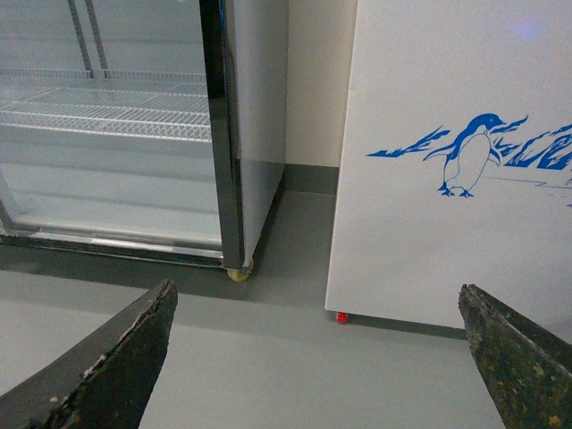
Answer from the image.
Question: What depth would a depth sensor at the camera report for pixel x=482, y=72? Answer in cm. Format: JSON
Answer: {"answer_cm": 41.7}

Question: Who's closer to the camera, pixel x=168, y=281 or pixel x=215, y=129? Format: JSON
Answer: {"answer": "pixel x=168, y=281"}

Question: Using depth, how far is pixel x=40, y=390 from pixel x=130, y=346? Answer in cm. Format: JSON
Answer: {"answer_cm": 1.7}

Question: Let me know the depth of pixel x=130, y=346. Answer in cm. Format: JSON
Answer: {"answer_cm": 7.5}

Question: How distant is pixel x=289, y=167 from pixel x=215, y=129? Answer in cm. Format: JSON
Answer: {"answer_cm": 58.3}

